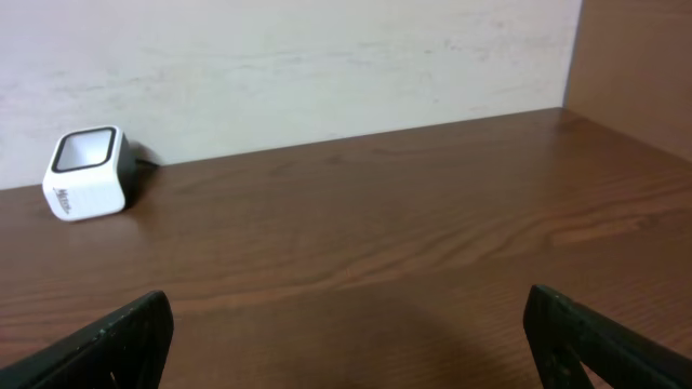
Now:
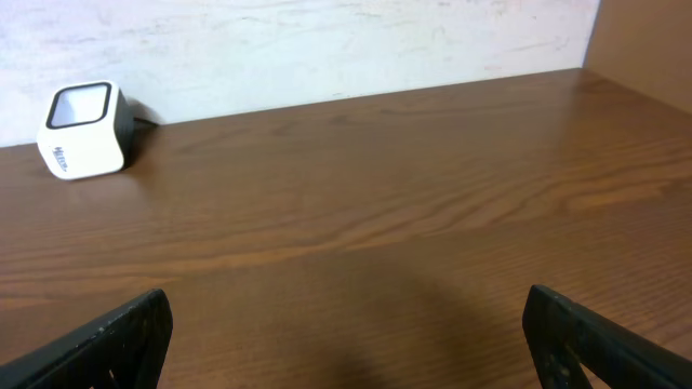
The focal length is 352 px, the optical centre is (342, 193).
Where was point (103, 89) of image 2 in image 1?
[107, 133]
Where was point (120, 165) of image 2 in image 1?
[121, 206]
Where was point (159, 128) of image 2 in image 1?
[160, 168]
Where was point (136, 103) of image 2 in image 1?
[138, 145]
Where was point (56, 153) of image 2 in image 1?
[60, 196]
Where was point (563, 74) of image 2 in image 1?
[545, 113]
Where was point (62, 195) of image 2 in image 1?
[63, 236]
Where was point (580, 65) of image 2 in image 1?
[560, 104]
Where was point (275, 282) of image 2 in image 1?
[271, 322]
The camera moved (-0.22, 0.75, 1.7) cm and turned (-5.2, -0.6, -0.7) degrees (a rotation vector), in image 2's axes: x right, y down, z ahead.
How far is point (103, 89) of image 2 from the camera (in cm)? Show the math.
Same point in image 1: (107, 133)
Lens distortion: small
Without the rotation = (107, 133) rotated by (5.2, 0.6, 0.7) degrees = (109, 97)
Disparity in y = 97 − 89 = 8 px, too small to triangulate
Estimated depth ≈ 45.0 cm
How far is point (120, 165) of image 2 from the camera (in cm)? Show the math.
Same point in image 1: (121, 206)
Lens distortion: small
Without the rotation = (121, 206) rotated by (5.2, 0.6, 0.7) degrees = (126, 171)
Disparity in x = 126 − 120 = 6 px, too small to triangulate
Estimated depth ≈ 44.1 cm
